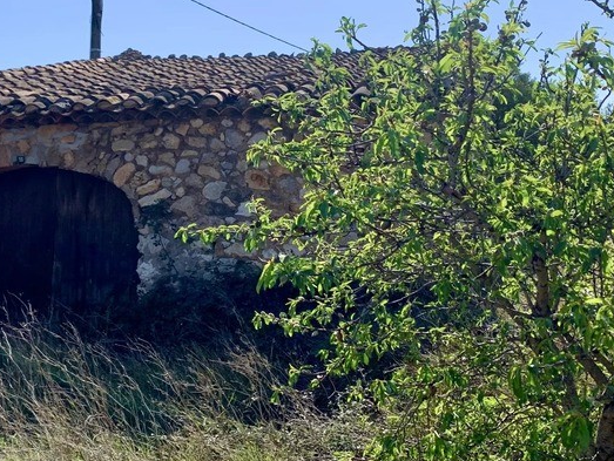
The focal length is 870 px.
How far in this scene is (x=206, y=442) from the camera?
15.1 ft

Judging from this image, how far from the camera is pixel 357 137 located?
336 centimetres

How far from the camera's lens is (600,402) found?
288 centimetres

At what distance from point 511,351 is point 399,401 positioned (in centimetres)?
53

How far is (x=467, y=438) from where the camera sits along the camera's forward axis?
9.90ft

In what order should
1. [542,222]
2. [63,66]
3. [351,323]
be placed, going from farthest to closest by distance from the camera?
[63,66], [351,323], [542,222]

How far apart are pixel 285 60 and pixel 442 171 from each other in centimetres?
887

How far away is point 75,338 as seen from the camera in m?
7.17

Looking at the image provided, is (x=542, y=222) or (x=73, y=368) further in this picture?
(x=73, y=368)

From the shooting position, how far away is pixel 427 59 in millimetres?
3136

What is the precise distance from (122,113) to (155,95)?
38 cm

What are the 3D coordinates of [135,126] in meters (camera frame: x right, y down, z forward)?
(-1.66, -1.01, 8.34)

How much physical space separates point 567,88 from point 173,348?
201 inches

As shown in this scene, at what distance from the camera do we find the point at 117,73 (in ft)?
35.2

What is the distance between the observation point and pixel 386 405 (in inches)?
132

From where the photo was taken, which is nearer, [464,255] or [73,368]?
[464,255]

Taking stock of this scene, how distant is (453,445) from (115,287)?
648 cm

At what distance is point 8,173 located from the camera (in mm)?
9416

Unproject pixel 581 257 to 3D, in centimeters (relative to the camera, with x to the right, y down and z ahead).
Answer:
(77, 8, 246)

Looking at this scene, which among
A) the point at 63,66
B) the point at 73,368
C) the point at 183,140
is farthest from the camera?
the point at 63,66

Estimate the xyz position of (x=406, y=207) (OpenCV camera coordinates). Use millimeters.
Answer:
(342, -81, 2981)

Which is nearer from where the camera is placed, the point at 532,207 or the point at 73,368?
the point at 532,207

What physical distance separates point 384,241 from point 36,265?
6943mm
